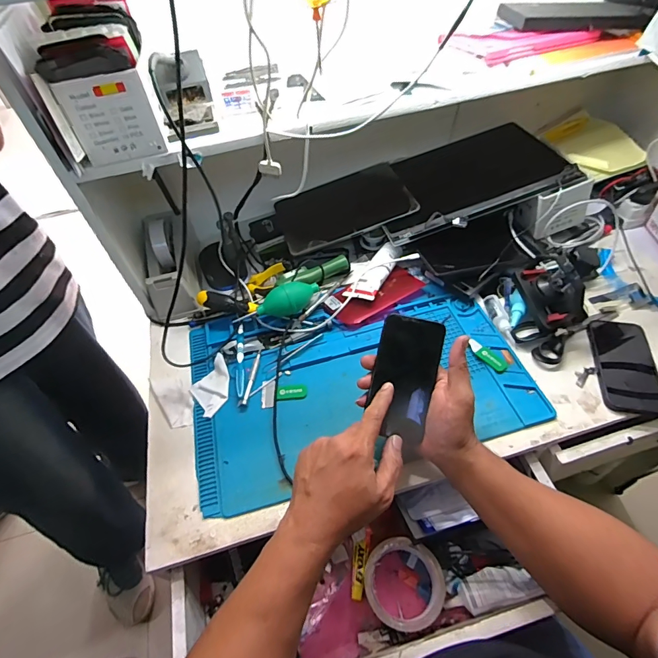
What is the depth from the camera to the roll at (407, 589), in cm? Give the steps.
Opposite edges: (405, 537), (405, 633)
True size across the view: about 12.0 cm
Size in pixels = 633 - 537 = 96 px
Focal length: about 390 px
Distance from the camera = focal length * true size / size in pixels = 390 * 12.0 / 96 = 48.8 cm
